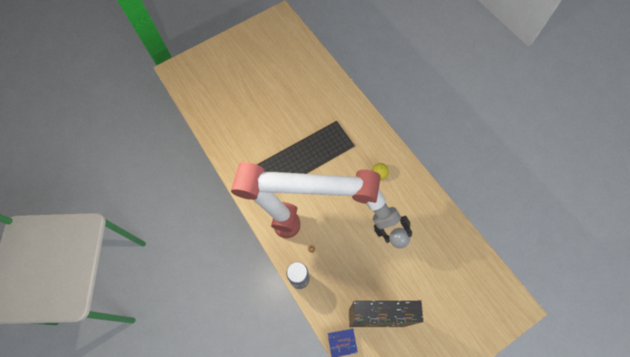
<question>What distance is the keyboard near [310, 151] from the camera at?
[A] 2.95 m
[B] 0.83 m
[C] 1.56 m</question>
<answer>C</answer>
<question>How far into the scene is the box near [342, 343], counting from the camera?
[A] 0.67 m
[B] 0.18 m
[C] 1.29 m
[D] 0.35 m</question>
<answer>C</answer>
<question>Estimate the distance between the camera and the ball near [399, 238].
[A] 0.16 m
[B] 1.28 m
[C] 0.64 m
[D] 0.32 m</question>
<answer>B</answer>
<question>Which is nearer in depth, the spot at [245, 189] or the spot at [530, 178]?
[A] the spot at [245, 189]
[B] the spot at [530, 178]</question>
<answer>A</answer>
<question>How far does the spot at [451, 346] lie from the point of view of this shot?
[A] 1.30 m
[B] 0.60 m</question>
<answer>A</answer>
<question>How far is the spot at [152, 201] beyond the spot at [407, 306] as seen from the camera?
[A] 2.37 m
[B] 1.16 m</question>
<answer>B</answer>
